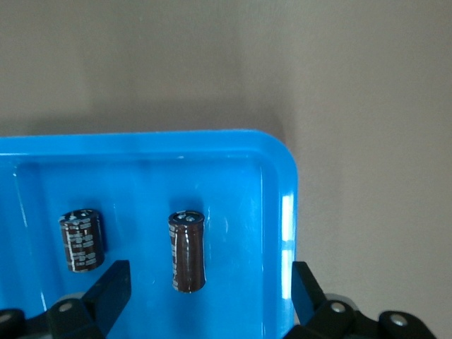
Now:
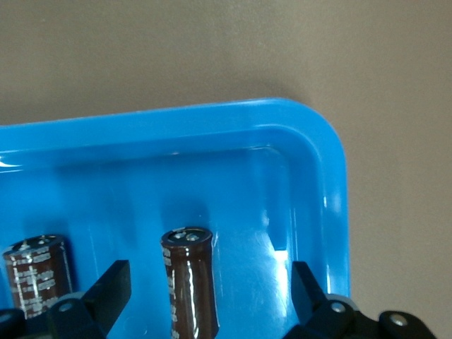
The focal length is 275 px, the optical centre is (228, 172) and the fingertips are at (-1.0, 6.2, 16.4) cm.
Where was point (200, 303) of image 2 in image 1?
[193, 264]
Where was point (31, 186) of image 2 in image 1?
[75, 175]
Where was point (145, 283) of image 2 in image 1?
[154, 248]
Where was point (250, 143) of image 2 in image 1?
[236, 156]
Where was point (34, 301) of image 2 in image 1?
[80, 254]
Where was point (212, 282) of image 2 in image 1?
[202, 251]
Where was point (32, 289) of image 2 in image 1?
[79, 246]
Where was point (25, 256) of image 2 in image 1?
[74, 224]
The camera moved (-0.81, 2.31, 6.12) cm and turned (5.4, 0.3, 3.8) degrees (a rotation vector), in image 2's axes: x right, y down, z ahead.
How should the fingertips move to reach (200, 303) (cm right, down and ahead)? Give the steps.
Same point in image 1: (193, 264)
Lens distortion: small
With the camera's turn undone = (193, 264) rotated by (-5.4, -0.3, -3.8) degrees = (197, 296)
Parallax in y = 296 - 303 = -7 px, too small to triangulate
Estimated depth: about 14.5 cm
Right of the camera = (x - centre x) * depth / focal length = (200 - 228) * 14.5 / 275 = -1.5 cm
Down from the camera = (y - centre y) * depth / focal length = (303 - 172) * 14.5 / 275 = 6.9 cm
From the fingertips = (right, down, depth) - fingertips = (-1.5, 6.9, 14.5) - (-1.0, 6.2, 16.4) = (-0.5, 0.7, -1.9) cm
Between the fingers? yes
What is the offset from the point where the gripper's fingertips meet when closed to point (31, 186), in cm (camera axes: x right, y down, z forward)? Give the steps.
Same point in image 1: (75, 175)
Lens distortion: small
With the camera's turn undone = (75, 175) rotated by (-5.4, -0.3, -3.8) degrees = (73, 211)
Parallax in x = 73 - 31 = 42 px
Pixels from centre = 73 - 228 = -155 px
Depth = (focal length * move right - pixels from centre * move ahead) / parallax = (275 * (-0.81) - (-155) * 6.12) / 42 = (-222.75 - (-948.6)) / 42 = 725.85 / 42 = 17.3 cm
Right of the camera: about -12.6 cm
Down from the camera: about 0.9 cm
From the fingertips = (right, down, depth) - fingertips = (-12.6, 0.9, 17.3) - (-1.0, 6.2, 16.4) = (-11.6, -5.3, 0.9) cm
Between the fingers? no
